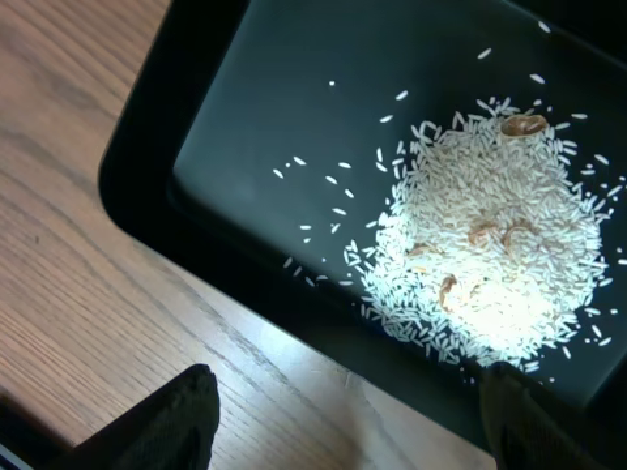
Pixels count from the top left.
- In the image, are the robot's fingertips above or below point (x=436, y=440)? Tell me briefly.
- In the image, the robot's fingertips are above point (x=436, y=440).
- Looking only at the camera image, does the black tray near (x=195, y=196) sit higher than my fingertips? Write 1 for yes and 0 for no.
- 1.
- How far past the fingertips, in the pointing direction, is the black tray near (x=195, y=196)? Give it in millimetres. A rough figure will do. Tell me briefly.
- Approximately 142 mm.
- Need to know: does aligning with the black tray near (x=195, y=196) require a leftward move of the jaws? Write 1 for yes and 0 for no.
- 1
